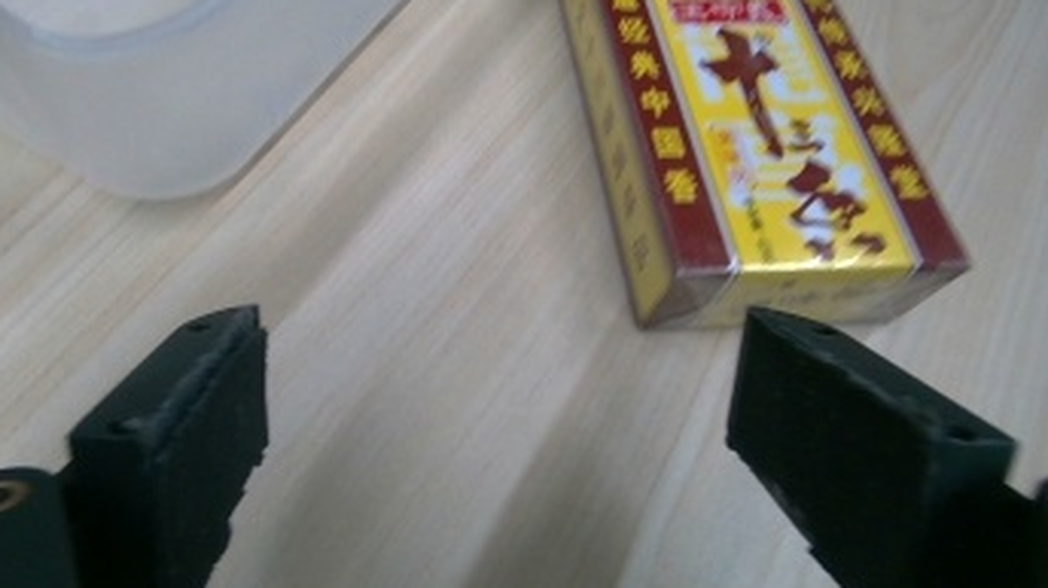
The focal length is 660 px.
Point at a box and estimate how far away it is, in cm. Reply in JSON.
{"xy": [775, 205], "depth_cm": 12.7}
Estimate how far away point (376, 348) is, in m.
0.13
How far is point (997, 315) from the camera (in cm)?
14.8
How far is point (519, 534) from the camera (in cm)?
11.9
